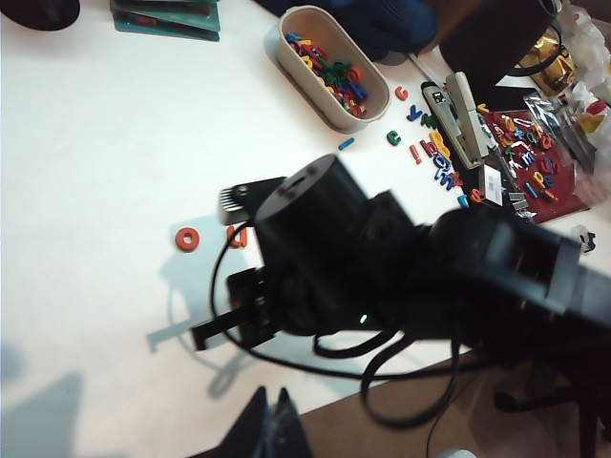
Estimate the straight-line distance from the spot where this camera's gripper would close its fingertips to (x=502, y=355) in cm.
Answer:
14.3

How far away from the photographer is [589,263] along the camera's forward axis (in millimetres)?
812

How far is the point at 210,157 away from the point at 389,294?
1.143 feet

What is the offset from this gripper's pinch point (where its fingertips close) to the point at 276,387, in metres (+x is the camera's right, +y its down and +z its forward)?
(-0.030, 0.127, 0.358)

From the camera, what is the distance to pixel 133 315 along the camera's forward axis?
0.414 metres

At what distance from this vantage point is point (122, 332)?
0.405m

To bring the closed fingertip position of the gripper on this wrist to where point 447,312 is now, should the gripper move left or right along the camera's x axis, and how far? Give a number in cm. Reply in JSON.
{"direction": "right", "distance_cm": 7.1}

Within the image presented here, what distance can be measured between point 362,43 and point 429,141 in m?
0.189

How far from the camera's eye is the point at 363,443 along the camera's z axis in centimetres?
116.0

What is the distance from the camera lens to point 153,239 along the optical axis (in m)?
0.449

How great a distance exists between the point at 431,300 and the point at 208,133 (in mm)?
398

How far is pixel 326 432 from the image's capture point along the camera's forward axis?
3.645 feet

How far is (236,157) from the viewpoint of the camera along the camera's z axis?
531 millimetres

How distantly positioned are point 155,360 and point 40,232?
15.9 centimetres

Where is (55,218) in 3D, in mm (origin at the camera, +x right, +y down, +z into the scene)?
(-244, -12, 413)

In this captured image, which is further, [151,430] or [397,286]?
[151,430]

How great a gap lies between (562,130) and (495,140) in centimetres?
23.8

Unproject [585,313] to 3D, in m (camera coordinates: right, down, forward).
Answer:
(0.119, 0.036, 0.191)

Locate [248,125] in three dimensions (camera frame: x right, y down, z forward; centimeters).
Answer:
(-8.3, -13.5, 55.6)

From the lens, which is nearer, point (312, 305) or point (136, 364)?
point (312, 305)

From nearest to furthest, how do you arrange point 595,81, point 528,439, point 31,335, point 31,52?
1. point 31,335
2. point 31,52
3. point 595,81
4. point 528,439

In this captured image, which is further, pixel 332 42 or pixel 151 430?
pixel 332 42

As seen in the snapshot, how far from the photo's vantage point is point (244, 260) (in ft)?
1.601

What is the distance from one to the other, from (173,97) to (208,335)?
1.078 ft

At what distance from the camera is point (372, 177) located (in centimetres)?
62.9

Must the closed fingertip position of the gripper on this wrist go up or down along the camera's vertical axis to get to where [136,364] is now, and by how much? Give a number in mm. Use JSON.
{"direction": "down", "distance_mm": 86}

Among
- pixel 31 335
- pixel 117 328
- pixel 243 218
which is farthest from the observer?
pixel 117 328
